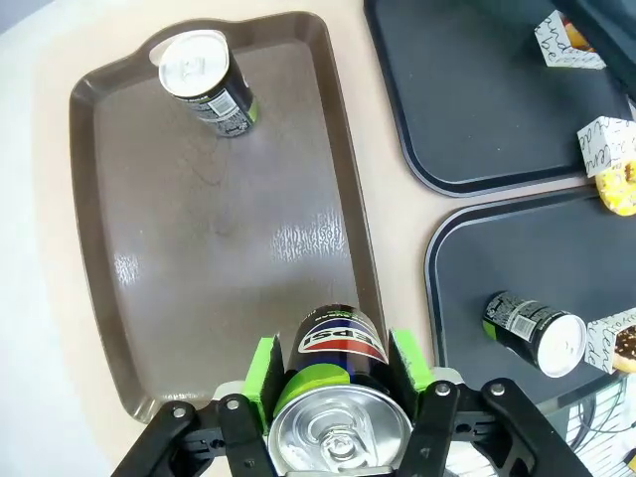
From the viewpoint of this photo, point x=354, y=402 is 9.9 centimetres away.
Along the camera's viewing axis, point x=486, y=240 is 34.0 centimetres out.
Of point x=341, y=409 and point x=196, y=122, the one nearer the lens is point x=341, y=409.
The z-distance from the camera to point x=121, y=199 is 33.3 centimetres.
